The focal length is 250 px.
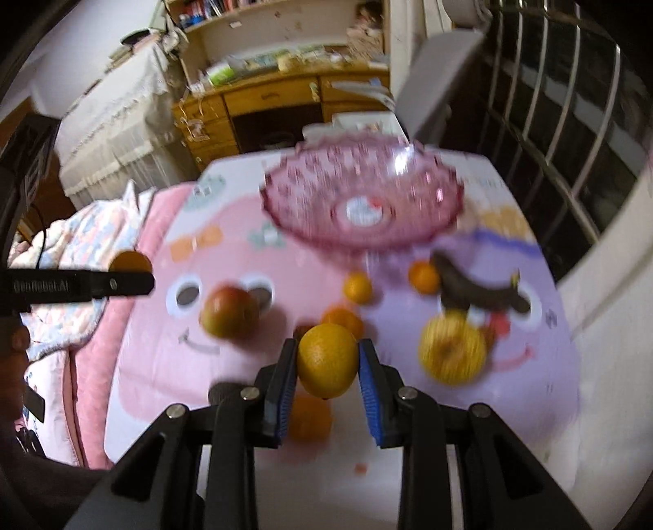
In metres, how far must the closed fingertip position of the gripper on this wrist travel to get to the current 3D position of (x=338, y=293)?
0.172

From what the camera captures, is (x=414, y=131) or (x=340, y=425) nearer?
(x=340, y=425)

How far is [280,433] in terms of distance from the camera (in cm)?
6.5

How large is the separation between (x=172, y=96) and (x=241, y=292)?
1569mm

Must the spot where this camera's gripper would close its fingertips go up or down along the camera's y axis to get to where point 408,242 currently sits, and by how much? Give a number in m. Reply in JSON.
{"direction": "up", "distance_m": 0.075}

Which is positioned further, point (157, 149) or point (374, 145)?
point (157, 149)

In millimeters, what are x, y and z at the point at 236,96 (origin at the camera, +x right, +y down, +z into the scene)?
(-456, -922, 934)

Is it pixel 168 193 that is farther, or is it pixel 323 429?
pixel 168 193

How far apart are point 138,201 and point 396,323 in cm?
98.7

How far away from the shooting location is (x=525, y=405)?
0.193 meters

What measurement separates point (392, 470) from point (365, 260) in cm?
25.2

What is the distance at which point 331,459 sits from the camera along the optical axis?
7.86 inches

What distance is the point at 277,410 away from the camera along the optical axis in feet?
0.229

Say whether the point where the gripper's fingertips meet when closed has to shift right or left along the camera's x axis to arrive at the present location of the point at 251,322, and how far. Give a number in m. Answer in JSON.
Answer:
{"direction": "left", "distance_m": 0.083}

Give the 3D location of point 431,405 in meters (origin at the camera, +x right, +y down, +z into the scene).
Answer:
(0.033, 0.039, 0.067)

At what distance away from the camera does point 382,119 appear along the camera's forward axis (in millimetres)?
822

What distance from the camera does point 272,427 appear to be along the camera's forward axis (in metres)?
0.065

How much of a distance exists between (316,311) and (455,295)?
0.566 ft

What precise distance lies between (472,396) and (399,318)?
125 millimetres

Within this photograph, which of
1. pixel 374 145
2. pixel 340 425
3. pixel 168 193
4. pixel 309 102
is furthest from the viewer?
pixel 309 102

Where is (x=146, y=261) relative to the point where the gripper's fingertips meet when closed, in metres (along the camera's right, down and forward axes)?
(-0.139, -0.051, 0.024)

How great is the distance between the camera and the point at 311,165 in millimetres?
383

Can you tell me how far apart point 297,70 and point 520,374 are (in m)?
1.348

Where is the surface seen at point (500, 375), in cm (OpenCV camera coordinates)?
(19.7, 10.7, 21.9)

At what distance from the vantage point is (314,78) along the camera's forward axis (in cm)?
86.3

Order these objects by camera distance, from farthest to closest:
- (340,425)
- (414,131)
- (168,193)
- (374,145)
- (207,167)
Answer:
(207,167), (168,193), (414,131), (374,145), (340,425)

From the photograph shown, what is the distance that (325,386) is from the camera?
105 mm
